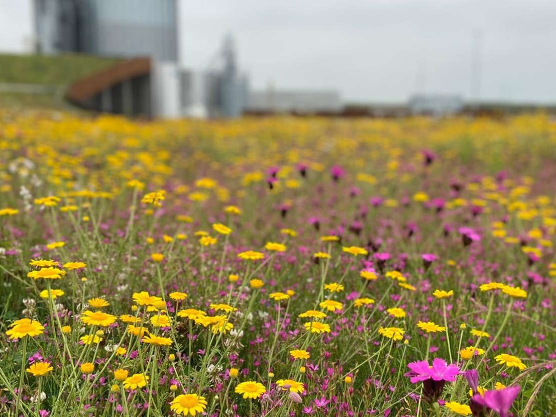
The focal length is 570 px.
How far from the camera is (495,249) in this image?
4104mm

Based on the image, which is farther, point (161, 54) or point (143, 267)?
point (161, 54)

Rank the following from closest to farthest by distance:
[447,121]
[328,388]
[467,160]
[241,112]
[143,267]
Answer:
[328,388]
[143,267]
[467,160]
[447,121]
[241,112]

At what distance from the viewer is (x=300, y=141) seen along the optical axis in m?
11.0

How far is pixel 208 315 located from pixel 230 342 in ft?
0.81

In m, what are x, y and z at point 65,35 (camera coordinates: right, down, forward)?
(-16.94, -13.72, 45.10)

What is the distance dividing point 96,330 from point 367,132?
1254 centimetres

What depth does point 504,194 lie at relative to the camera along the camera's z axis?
5.70 m

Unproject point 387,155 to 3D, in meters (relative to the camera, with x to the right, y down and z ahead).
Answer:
(1.90, -0.92, 9.87)

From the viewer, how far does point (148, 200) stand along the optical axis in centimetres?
226

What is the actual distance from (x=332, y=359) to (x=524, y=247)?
161 cm

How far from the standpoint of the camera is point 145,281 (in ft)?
8.54

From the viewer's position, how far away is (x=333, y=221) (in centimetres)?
487

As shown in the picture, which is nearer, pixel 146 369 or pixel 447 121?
pixel 146 369

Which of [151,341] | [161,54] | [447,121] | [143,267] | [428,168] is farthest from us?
[161,54]

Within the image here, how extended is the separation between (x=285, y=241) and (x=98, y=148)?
418cm

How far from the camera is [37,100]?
24698mm

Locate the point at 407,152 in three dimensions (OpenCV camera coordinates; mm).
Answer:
(2304, -1000, 10190)

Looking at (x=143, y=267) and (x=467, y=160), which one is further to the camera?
(x=467, y=160)

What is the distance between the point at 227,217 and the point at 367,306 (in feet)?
8.07

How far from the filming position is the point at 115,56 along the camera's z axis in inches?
1594

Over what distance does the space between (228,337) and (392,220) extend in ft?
8.59

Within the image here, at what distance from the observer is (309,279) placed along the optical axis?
118 inches
